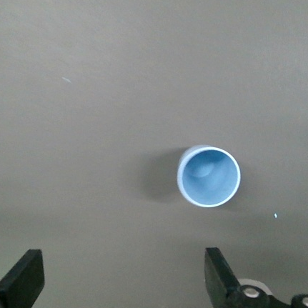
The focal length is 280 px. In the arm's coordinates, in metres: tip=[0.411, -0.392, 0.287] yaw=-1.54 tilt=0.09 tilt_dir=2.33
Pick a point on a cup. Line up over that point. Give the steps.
Cup: at (209, 176)
Going straight down, the gripper lands at: (148, 173)
Offset right in the image: about 0.097 m
Offset up in the image: about -0.006 m
Image right, in the arm's axes = (cos(yaw), sin(yaw)) = (cos(-1.54), sin(-1.54)) = (0.031, -1.000)
Image up, in the arm's axes = (-sin(yaw), cos(yaw)) = (1.000, 0.031)
Move = offset right * image right + offset up * image up = 0.097 * (0.031, -1.000) + (-0.006) * (1.000, 0.031) = (-0.003, -0.097) m
Target = tip + move = (0.411, -0.392) + (-0.003, -0.097) = (0.408, -0.489) m
Distance to move = sqrt((-0.003)^2 + (-0.097)^2) = 0.097 m
Already lined up (within 0.02 m)? 0.097 >= 0.02, so no
